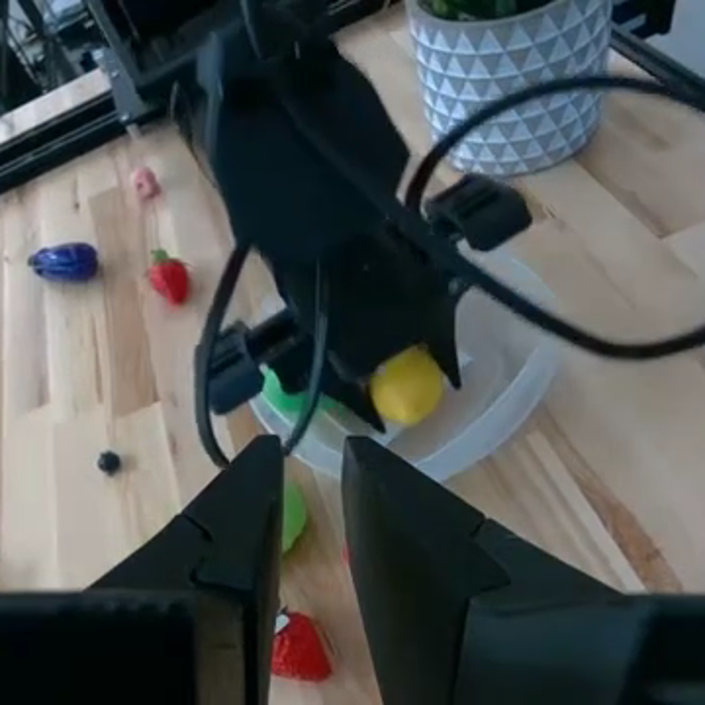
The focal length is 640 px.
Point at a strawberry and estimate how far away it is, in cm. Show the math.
Pixel: (167, 273)
Edges: (153, 260), (186, 293)
Apparent span = √((186 - 153)² + (293 - 260)²) = 47 px
Real span ≈ 3.7 cm
Distance from the camera = focal length · real span / apparent span = 640 · 3.7 / 47 = 50.4 cm
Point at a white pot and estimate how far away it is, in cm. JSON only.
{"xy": [484, 57], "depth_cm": 40.5}
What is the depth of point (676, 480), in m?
0.320
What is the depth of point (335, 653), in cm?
32.8
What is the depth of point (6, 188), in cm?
71.4
